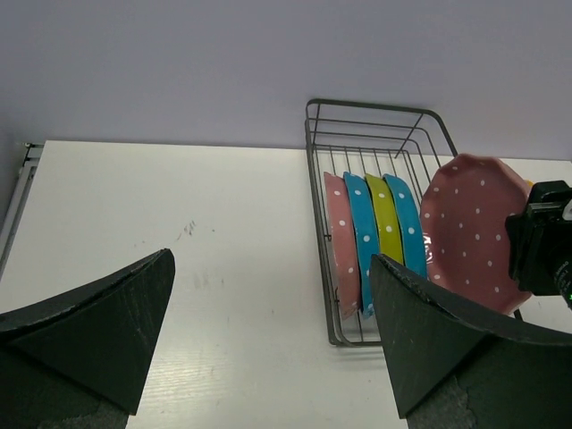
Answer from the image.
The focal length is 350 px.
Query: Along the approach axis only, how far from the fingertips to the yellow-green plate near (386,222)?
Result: 17 cm
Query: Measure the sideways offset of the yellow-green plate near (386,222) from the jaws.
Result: 12 cm right
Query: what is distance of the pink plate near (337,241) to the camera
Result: 38 cm
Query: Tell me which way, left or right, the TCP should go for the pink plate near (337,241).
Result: Right
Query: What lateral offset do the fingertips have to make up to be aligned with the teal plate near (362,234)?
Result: 9 cm right
